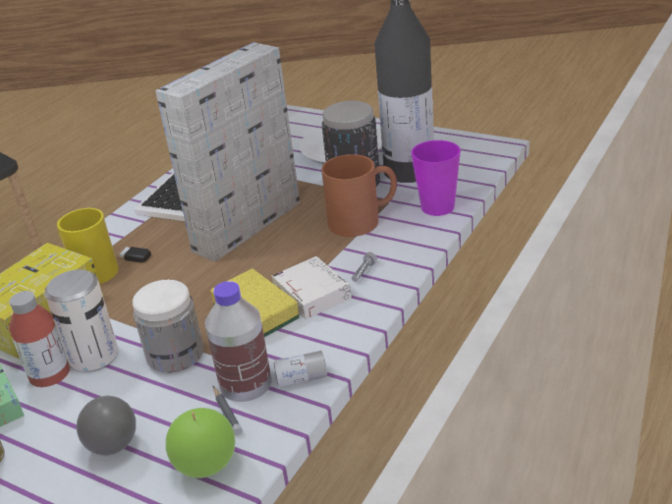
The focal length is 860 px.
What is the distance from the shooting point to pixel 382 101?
4.545 feet

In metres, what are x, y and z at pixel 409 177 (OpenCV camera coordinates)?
(0.123, -0.125, 1.439)

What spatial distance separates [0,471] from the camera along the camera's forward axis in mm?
986

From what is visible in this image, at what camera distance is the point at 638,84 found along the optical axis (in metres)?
1.018

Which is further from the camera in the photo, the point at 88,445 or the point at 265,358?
the point at 265,358

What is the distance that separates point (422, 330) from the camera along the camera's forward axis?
2.403 m

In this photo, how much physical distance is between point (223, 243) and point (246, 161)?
0.421ft

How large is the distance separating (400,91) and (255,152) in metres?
0.251

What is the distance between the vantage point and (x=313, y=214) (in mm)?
1388

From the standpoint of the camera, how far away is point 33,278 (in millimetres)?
1186

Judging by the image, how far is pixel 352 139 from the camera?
1.361m

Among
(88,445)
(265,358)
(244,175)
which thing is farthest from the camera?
(244,175)

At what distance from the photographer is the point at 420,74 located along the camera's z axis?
1.344 metres

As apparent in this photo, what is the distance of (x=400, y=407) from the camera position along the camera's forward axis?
2164 millimetres

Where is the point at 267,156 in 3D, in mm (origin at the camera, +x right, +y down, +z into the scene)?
(-105, -147, 1323)

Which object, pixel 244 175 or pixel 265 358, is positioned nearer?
pixel 265 358

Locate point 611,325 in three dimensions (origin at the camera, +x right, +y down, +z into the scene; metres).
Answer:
(0.370, 0.099, 1.156)

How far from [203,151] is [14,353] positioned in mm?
375

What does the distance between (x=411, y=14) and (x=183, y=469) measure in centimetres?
76.9

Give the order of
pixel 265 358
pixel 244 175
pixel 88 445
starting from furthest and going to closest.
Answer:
pixel 244 175 > pixel 265 358 > pixel 88 445

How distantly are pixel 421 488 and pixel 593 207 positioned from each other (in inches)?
16.94

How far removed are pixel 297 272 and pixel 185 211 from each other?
0.206m
